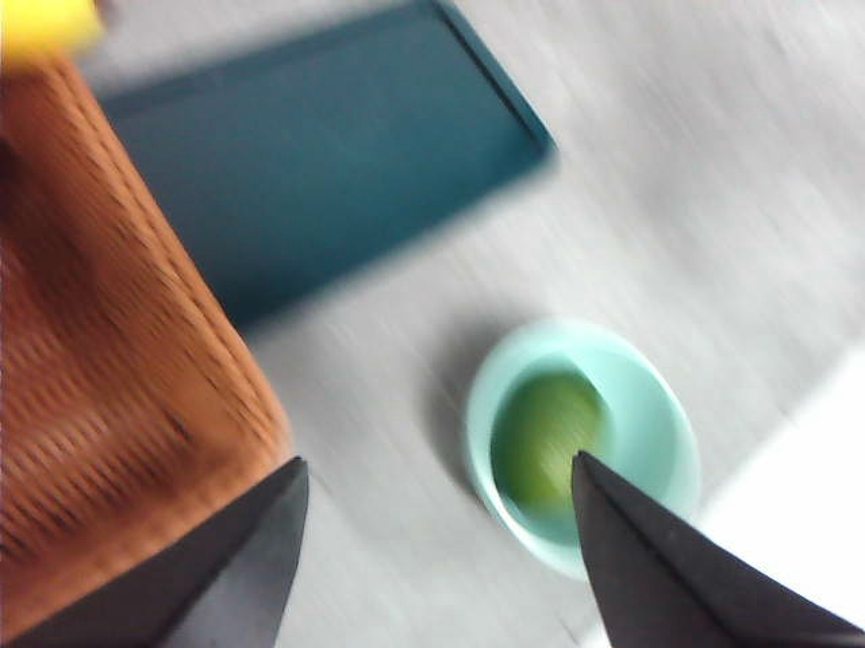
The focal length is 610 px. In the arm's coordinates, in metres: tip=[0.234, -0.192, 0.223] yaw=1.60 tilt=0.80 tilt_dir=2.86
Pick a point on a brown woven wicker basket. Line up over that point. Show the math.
Brown woven wicker basket: at (95, 407)
Going straight down, the gripper lands at: (324, 539)
Gap right in the picture: about -0.108 m
Gap up in the picture: about 0.055 m
Picture right, in the arm's axes = (cos(yaw), sin(yaw)) = (cos(1.60), sin(1.60)) = (-0.029, 1.000)
Picture up, in the arm's axes = (-sin(yaw), cos(yaw)) = (-1.000, -0.029)
Move = gap right * picture right + gap up * picture up = -0.108 * (-0.029, 1.000) + 0.055 * (-1.000, -0.029) = (-0.052, -0.110) m
Target = tip + move = (0.234, -0.192) + (-0.052, -0.110) = (0.182, -0.302) m
Distance to move = sqrt((-0.052)^2 + (-0.110)^2) = 0.122 m
Lined up before the move (within 0.02 m)? 0.122 >= 0.02, so no
